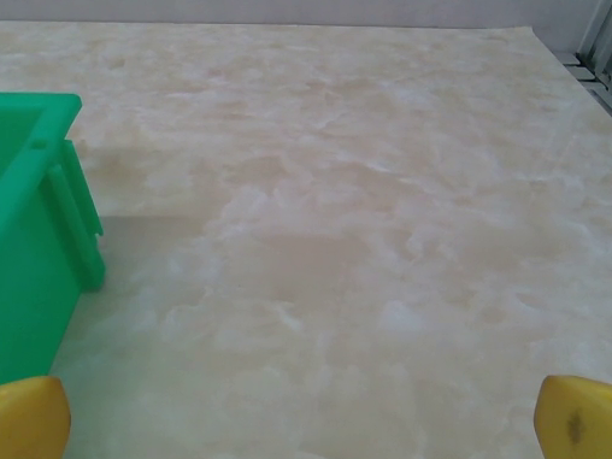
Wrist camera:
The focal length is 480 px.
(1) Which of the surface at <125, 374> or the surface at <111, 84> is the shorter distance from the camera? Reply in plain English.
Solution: The surface at <125, 374> and the surface at <111, 84> differ in depth, and the closer of them is the surface at <125, 374>.
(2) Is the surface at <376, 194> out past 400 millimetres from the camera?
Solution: Nope.
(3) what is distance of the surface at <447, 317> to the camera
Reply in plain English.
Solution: Measured from the camera, the surface at <447, 317> is 212 millimetres away.
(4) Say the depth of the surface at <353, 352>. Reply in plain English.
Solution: The z-distance from the camera to the surface at <353, 352> is 198 millimetres.
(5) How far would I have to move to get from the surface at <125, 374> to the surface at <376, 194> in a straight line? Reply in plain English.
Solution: The vector from the surface at <125, 374> to the surface at <376, 194> has a length of 159 millimetres.
